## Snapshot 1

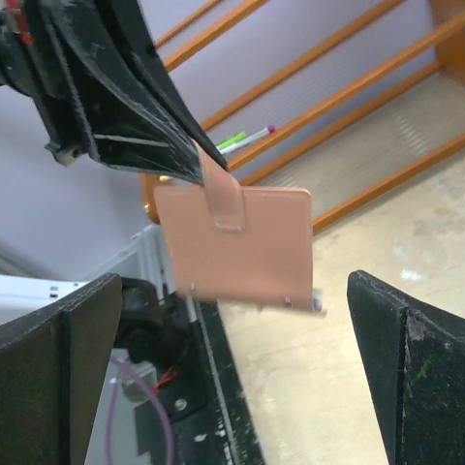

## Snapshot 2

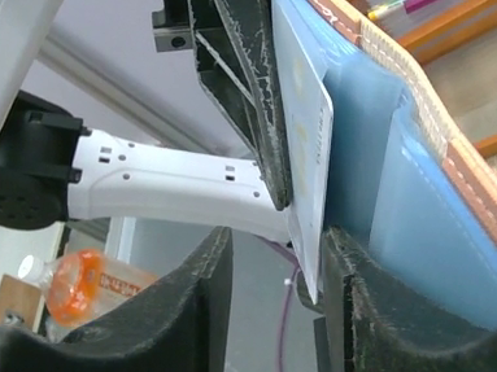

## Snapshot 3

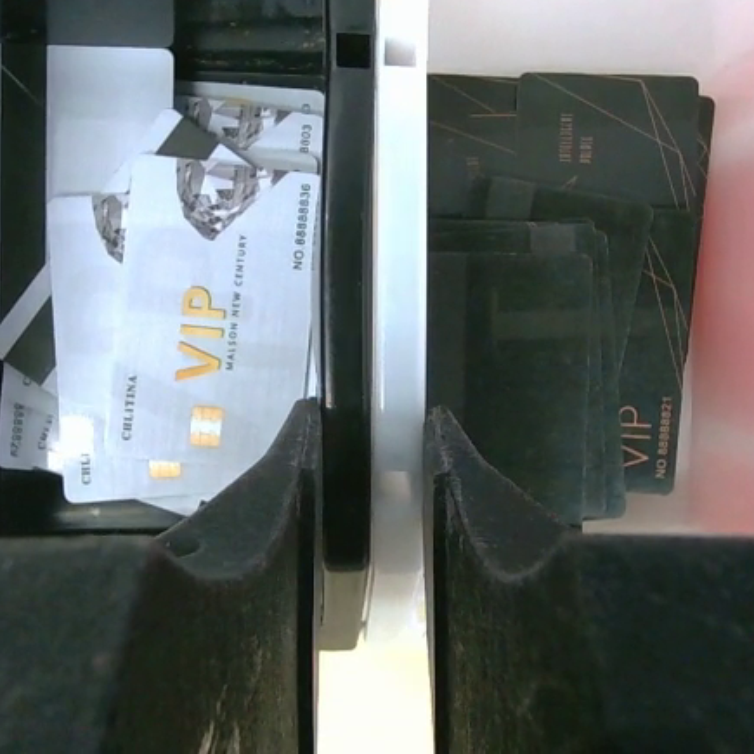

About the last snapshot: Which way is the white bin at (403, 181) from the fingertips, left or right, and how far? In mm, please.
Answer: right: 5 mm
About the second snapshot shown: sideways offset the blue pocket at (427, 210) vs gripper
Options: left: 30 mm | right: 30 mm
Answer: right: 30 mm
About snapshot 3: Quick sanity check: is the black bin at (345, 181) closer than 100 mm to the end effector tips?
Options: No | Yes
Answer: Yes
